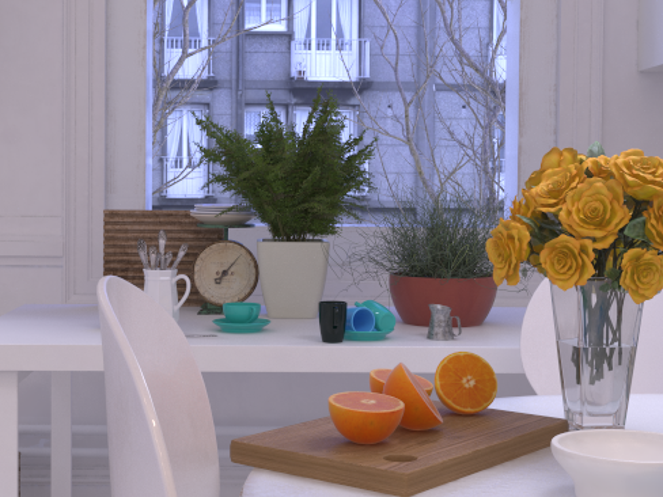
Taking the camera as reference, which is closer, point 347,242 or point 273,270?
point 273,270

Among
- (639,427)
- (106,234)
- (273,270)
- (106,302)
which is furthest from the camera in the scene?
(106,234)

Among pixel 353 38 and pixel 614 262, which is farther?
pixel 353 38

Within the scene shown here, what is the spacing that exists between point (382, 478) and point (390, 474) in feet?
0.03

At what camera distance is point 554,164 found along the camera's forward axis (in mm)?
1428

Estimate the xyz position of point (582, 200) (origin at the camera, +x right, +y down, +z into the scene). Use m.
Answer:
(0.28, -0.05, 1.34)

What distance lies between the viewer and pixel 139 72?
326 centimetres

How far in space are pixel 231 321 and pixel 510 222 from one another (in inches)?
46.0

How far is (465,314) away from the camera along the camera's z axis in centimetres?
257

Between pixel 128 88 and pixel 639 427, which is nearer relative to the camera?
pixel 639 427

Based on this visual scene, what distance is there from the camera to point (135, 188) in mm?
3274

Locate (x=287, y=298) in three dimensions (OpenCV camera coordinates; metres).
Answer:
(-0.10, 0.11, 2.70)

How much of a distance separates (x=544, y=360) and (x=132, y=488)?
1.32 metres

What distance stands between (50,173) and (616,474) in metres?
2.39

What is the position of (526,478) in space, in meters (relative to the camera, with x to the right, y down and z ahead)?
(0.20, 0.23, 1.23)

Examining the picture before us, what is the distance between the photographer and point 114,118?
10.7ft

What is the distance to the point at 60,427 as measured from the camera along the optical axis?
9.62ft

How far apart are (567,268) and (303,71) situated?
535 cm

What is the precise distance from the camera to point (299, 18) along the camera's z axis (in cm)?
655

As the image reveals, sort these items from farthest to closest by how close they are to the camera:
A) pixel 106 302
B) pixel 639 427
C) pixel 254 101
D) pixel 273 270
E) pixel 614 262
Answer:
pixel 254 101 > pixel 273 270 > pixel 639 427 > pixel 614 262 > pixel 106 302

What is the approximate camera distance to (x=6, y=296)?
10.6 ft

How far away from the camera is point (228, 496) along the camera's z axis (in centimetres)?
329

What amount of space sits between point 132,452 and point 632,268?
0.64 meters
